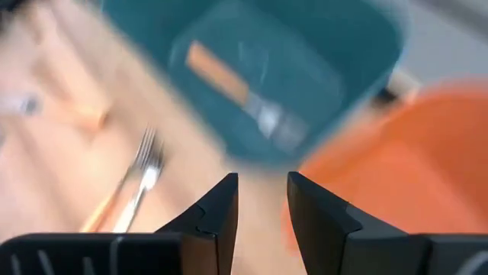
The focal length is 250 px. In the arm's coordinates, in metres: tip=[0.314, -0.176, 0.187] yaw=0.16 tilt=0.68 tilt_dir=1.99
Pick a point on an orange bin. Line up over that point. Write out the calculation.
Orange bin: pixel (407, 170)
Where the gripper would land: (284, 201)
Gap right in the image ≈ 0.137 m
Gap up in the image ≈ 0.032 m
Image right, in the arm's axes = (cos(yaw), sin(yaw)) = (cos(0.16), sin(0.16)) = (0.987, 0.159)
Image up, in the arm's axes = (-sin(yaw), cos(yaw)) = (-0.159, 0.987)
Move = gap right × image right + gap up × image up = 0.137 × (0.987, 0.159) + 0.032 × (-0.159, 0.987) = (0.130, 0.053) m
Target = tip + move = (0.314, -0.176) + (0.130, 0.053) = (0.444, -0.123) m
Length of the move = √(0.130² + 0.053²) = 0.140 m
Lined up before the move (within 0.02 m)? 0.140 ≥ 0.02, so no
